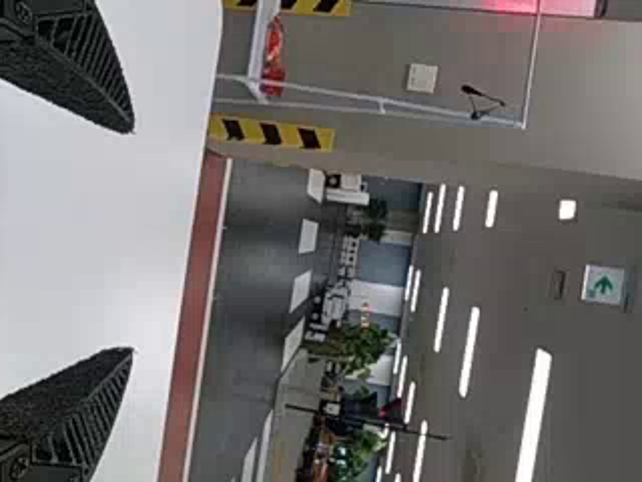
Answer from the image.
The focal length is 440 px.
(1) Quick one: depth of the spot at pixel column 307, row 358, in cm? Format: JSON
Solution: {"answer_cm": 845.9}
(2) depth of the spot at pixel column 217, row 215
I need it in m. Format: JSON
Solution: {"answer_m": 3.017}
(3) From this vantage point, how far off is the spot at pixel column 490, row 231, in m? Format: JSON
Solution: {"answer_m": 6.118}
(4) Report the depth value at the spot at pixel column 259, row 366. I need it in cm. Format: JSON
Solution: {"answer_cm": 509.2}
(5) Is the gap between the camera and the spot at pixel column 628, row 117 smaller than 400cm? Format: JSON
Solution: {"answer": true}
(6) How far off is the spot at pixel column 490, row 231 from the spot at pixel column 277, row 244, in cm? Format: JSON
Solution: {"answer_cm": 302.6}
